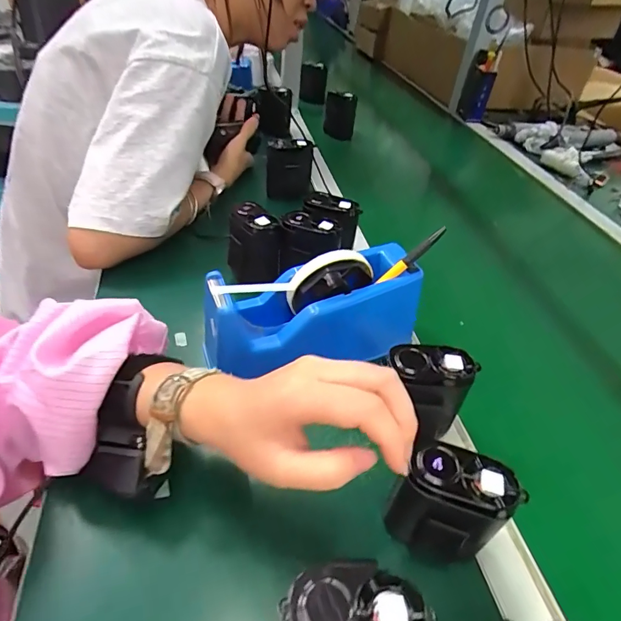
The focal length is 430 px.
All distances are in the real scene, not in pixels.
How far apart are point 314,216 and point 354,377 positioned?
295 mm

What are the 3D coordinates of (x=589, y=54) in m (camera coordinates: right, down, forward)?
(0.752, -0.690, 1.151)

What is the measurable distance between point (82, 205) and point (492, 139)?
0.94 meters

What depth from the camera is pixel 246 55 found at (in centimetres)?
106.5

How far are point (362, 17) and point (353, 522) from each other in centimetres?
220.0

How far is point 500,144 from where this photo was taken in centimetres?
100.9

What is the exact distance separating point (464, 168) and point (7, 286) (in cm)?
116.6

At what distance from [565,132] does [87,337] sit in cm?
110.9

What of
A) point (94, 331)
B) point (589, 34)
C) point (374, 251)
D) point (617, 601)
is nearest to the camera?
point (94, 331)

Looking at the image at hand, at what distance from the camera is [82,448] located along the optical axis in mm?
277

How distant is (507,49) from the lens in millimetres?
1135

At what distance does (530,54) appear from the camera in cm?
116.5

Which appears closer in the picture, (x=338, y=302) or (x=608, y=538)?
(x=338, y=302)

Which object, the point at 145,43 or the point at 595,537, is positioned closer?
the point at 145,43

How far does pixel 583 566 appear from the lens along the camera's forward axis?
95.7cm

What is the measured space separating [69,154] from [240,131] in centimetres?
26.8

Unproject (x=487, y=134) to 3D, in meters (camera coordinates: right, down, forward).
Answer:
(0.431, -0.430, 1.043)

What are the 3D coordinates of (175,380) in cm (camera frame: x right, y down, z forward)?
(-8.7, 4.5, 27.5)

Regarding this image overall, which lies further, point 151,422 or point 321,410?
point 151,422

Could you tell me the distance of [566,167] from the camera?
2.872 ft

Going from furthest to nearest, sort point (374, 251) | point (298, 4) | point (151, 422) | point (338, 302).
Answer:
point (298, 4) > point (374, 251) > point (338, 302) > point (151, 422)

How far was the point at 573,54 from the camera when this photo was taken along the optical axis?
44.17 inches

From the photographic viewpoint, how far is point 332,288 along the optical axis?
39.1cm
